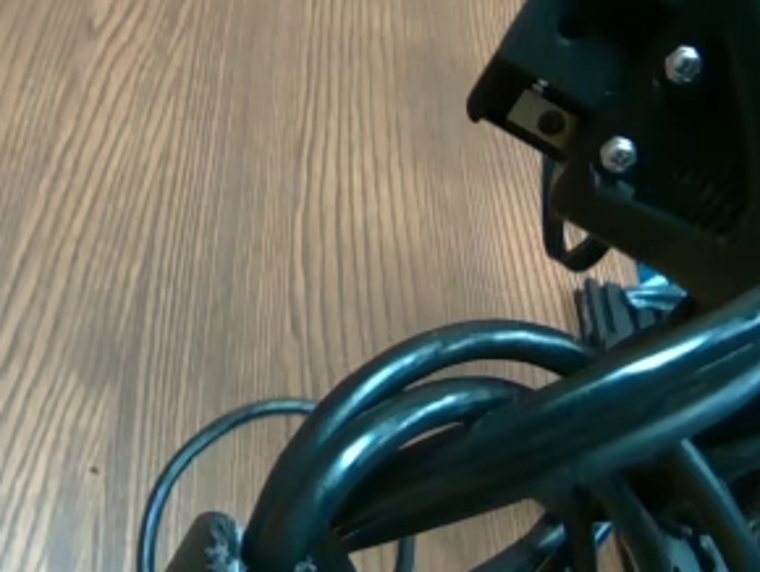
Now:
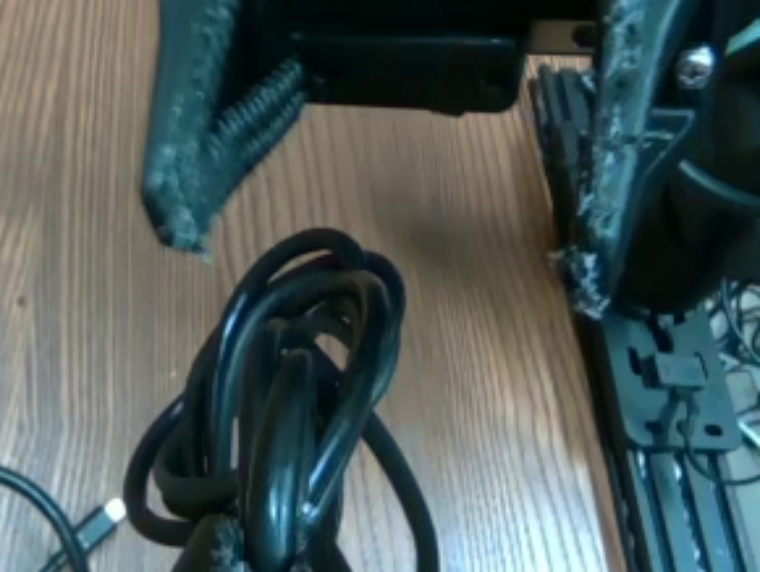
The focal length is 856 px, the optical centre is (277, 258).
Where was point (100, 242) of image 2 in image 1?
[171, 418]
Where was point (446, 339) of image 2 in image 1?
[492, 540]
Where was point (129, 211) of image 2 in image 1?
[199, 389]
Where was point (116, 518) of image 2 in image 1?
out of view
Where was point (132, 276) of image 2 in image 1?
[198, 454]
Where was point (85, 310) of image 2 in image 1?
[152, 484]
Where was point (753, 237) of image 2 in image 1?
out of view
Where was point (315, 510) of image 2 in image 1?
on the gripper
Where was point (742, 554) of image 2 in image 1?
out of view
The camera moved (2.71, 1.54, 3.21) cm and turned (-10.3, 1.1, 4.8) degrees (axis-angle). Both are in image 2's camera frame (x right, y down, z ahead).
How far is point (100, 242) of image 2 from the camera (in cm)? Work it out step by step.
In image 1: (171, 418)
Lens distortion: small
With the camera's turn undone = (171, 418) rotated by (10.3, -1.1, -4.8) degrees = (163, 271)
Shift in x = 163 - 100 = 63 px
Pixels from centre = 163 - 277 = -114 px
Depth = (focal length · move right - pixels from centre · move ahead) / shift = (856 · 2.71 - (-114) · 3.21) / 63 = (2319.76 - (-365.94)) / 63 = 2685.7 / 63 = 42.6 cm
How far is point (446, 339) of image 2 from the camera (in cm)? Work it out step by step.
In image 1: (492, 540)
Lens distortion: small
With the camera's turn undone = (492, 540) rotated by (10.3, -1.1, -4.8) degrees = (482, 359)
Shift in x = 482 - 446 = 36 px
Pixels from centre = 482 - 277 = 205 px
Depth = (focal length · move right - pixels from centre · move ahead) / shift = (856 · 2.71 - 205 · 3.21) / 36 = (2319.76 - 658.05) / 36 = 1661.71 / 36 = 46.2 cm
